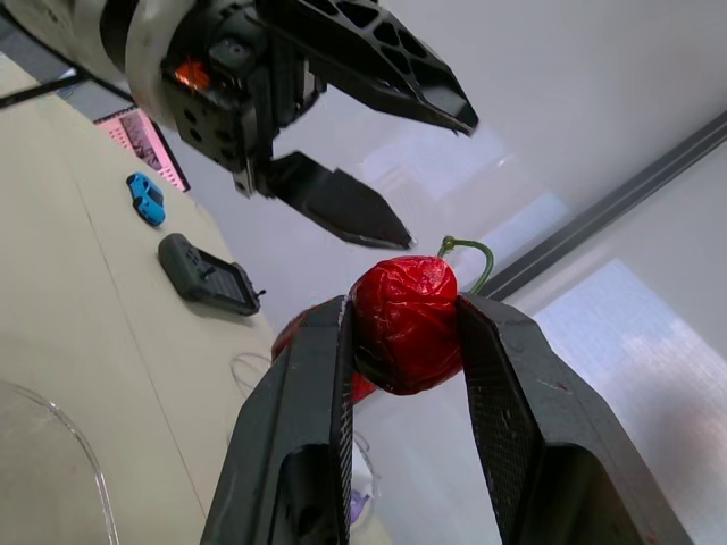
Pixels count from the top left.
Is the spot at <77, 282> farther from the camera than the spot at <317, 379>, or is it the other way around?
The spot at <77, 282>
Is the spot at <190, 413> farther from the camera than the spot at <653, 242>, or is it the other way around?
The spot at <653, 242>
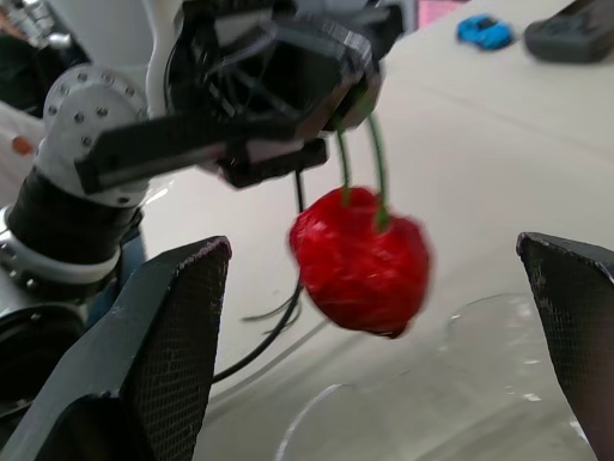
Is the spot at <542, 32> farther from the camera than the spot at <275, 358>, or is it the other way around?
The spot at <542, 32>
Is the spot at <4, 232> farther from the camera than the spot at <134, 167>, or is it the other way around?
The spot at <4, 232>
